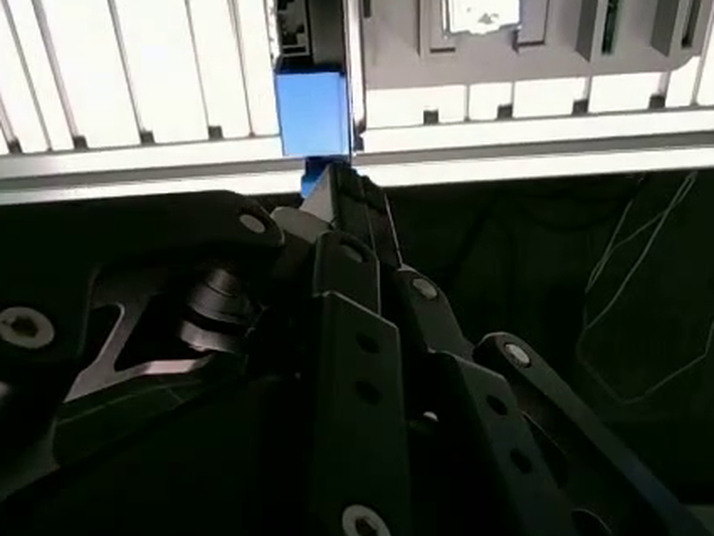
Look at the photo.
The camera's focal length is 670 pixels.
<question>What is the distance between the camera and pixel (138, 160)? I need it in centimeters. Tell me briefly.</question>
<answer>Pixel (138, 160) sits 37.7 centimeters from the camera.</answer>
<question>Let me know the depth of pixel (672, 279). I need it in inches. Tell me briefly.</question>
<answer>Measured from the camera, pixel (672, 279) is 58.5 inches away.</answer>
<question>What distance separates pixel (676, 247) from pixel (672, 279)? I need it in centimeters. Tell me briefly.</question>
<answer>The segment joining pixel (676, 247) and pixel (672, 279) has a length of 8.1 centimeters.</answer>
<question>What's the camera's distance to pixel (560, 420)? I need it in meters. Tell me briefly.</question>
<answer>Pixel (560, 420) is at a depth of 0.113 meters.</answer>
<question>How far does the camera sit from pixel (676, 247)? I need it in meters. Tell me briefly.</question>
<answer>The camera is separated from pixel (676, 247) by 1.441 meters.</answer>
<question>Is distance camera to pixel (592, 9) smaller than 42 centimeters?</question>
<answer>yes</answer>
